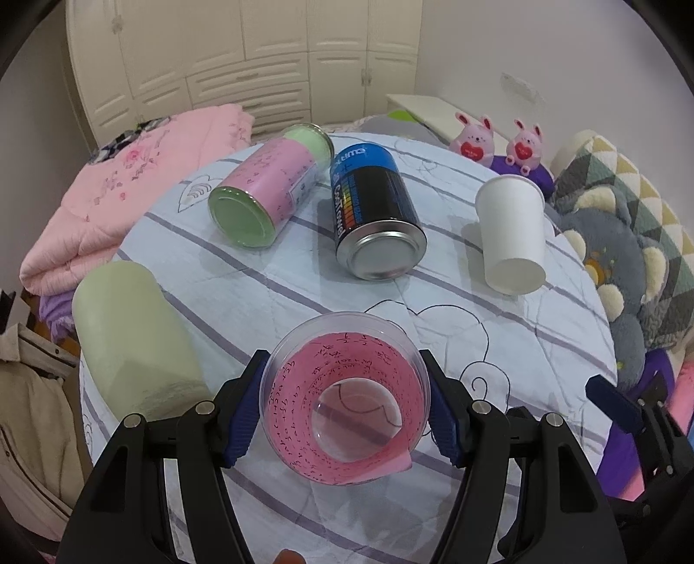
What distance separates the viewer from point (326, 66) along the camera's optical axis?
1.32 meters

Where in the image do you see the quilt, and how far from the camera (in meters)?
(499, 313), 0.187 meters

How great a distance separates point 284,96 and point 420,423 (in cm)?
191.3

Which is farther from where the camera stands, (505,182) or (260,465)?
(505,182)

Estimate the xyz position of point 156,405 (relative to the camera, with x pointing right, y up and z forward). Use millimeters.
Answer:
(-91, -59, 98)

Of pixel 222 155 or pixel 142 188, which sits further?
pixel 222 155

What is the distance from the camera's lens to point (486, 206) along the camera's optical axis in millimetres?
201

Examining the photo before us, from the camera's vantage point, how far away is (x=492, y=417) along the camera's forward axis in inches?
2.62

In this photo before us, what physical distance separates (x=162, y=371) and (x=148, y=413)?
0.95 inches

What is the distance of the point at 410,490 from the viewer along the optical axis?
4.64 inches

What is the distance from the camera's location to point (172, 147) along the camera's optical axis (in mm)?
732

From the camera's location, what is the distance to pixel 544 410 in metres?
0.14

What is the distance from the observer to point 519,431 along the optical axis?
0.06 meters

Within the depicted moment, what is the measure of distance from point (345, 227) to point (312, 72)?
5.896 feet

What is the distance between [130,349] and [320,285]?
0.459 feet

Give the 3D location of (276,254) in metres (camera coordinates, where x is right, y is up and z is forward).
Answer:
(-0.055, 0.026, 0.220)

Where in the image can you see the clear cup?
[345,401]

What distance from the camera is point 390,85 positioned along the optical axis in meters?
1.52

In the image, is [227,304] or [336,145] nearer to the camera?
[227,304]
